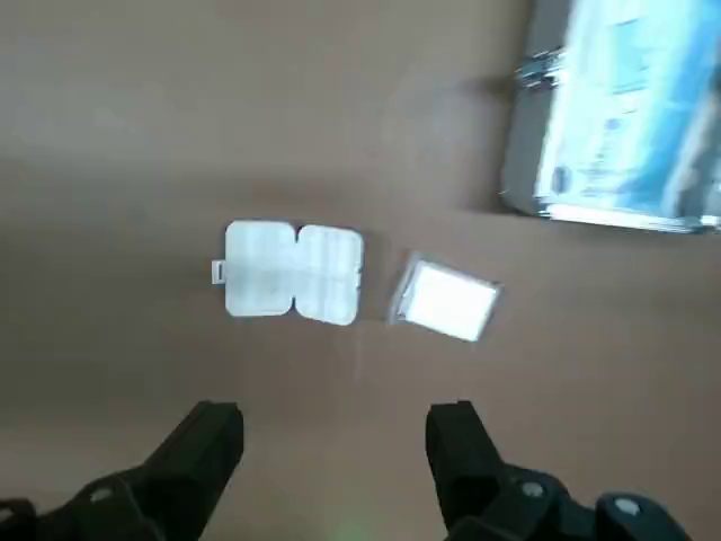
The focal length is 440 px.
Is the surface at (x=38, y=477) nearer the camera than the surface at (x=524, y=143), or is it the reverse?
the surface at (x=524, y=143)

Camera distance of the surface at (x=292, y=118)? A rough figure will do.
about 19 inches

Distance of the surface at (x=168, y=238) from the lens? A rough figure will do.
about 21 inches

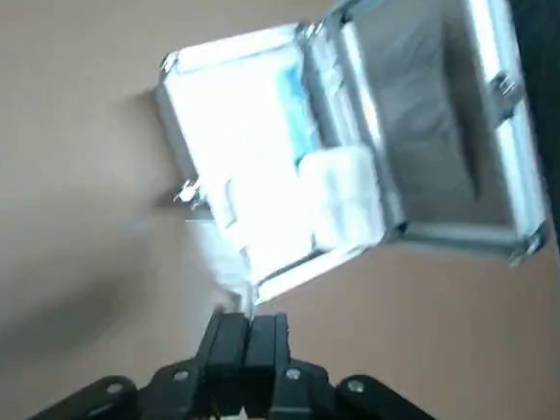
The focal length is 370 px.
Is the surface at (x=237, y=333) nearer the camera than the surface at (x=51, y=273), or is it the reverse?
the surface at (x=237, y=333)

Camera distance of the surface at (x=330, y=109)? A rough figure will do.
about 16 inches

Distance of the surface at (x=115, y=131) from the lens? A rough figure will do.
about 16 inches

